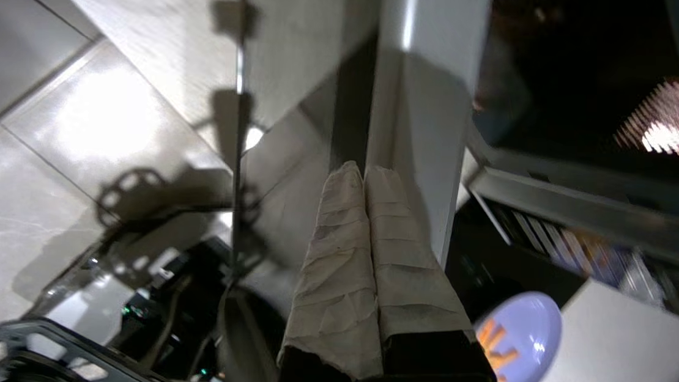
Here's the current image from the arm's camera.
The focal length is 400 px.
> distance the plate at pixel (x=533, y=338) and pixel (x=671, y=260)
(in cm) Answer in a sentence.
They're about 38.4 cm apart.
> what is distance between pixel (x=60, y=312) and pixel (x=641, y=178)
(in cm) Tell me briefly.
106.1 cm
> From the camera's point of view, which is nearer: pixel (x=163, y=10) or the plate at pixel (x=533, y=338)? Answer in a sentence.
I'd say pixel (x=163, y=10).
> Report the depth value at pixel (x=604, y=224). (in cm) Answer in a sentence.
Its depth is about 35.0 cm.
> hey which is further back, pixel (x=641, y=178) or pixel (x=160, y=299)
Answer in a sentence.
Pixel (x=160, y=299), it's more distant.
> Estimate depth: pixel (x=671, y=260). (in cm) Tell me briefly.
Somewhere near 30.9 cm.
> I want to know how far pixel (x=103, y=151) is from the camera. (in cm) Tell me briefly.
Around 102.6 cm.
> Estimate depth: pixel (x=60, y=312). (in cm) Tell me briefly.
86.6 cm or so.
